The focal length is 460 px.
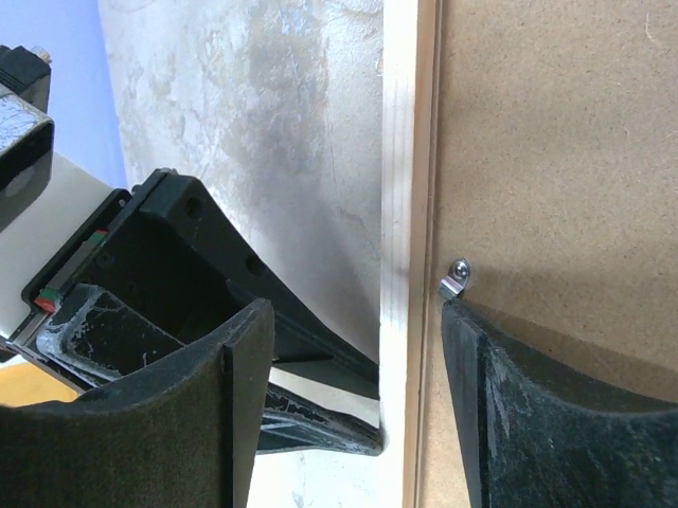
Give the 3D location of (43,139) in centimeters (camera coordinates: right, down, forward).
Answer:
(-7.5, -2.9, 12.0)

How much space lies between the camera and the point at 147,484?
0.065 metres

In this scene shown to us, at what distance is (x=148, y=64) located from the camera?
1.257ft

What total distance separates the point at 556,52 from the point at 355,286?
12.4cm

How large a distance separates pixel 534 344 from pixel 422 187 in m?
0.058

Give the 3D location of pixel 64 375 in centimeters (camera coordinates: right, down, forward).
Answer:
(-9.0, 4.0, 15.4)

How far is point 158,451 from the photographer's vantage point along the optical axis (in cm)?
6.6

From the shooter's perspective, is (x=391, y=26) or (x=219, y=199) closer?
(x=391, y=26)

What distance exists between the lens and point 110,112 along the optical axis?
52.8 cm

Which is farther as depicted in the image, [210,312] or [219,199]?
[219,199]

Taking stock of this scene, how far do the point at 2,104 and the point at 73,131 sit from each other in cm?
46.4

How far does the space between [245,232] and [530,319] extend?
0.202m

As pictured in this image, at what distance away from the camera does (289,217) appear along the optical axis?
9.62 inches

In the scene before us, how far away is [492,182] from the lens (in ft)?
0.434

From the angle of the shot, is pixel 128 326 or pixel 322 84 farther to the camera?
pixel 322 84

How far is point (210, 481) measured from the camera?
87 mm

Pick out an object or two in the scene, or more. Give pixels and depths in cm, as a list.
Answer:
- metal clip (455,277): 14.7 cm

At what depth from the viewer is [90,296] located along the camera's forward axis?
0.137 m
